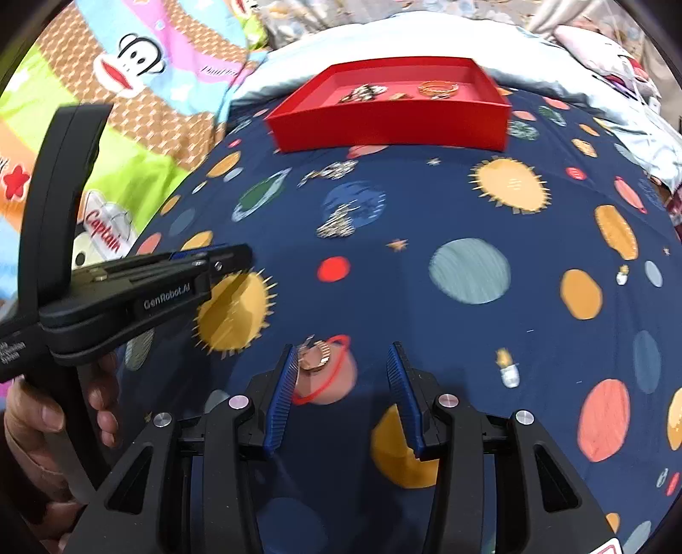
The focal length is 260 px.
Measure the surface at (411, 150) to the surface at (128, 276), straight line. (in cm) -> Looks like 24 centimeters.
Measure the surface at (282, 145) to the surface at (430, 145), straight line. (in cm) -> Looks like 16 centimeters.
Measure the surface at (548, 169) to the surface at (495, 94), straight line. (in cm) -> Looks like 10 centimeters.
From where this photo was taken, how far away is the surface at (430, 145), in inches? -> Roughly 8 inches.
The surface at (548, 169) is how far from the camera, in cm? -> Somewhere near 17 centimeters.
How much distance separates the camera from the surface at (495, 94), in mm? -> The surface at (495, 94) sits about 183 millimeters away.
